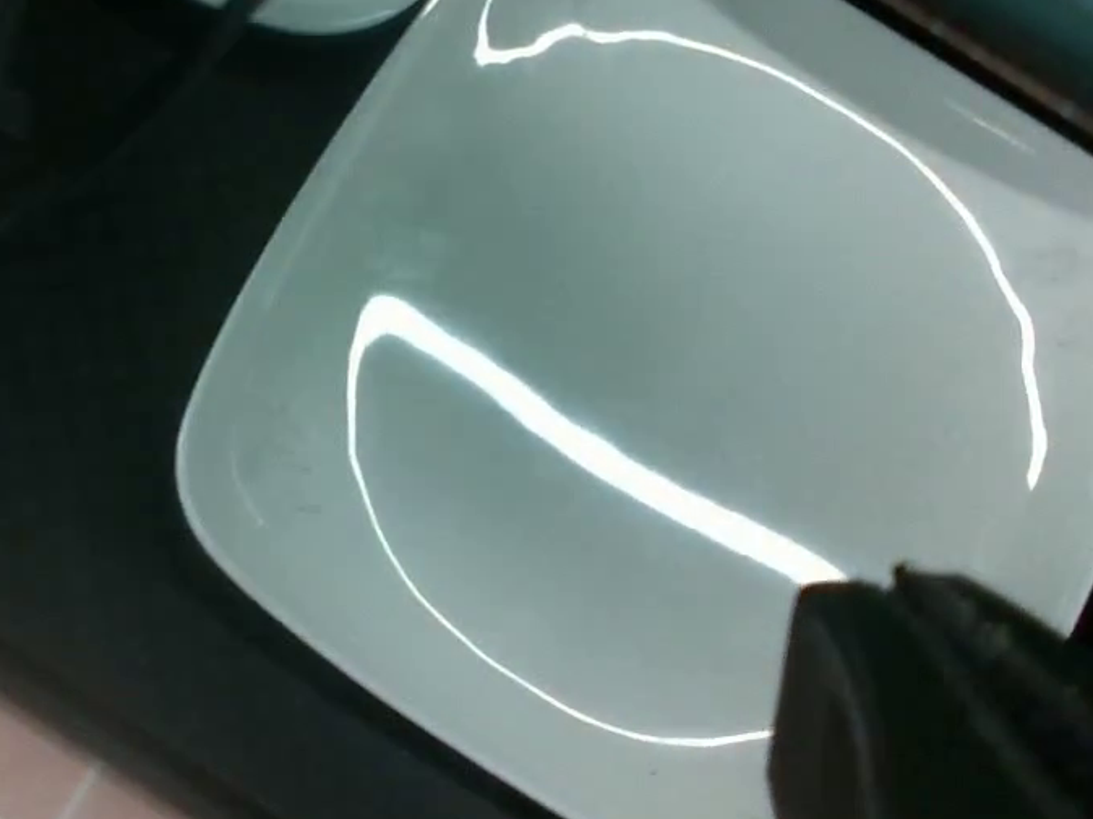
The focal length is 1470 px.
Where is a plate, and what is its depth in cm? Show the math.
Position in the image: (694, 347)
Edge pixels: (468, 758), (913, 44)
Size in the image = √((913 - 468)² + (758 - 44)²) = 841 px
True size ≈ 24.7 cm
Distance = focal length · true size / size in the image = 1470 · 24.7 / 841 = 43.2 cm
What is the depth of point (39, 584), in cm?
39.6
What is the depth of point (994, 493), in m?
0.430
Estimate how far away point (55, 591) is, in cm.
39.7
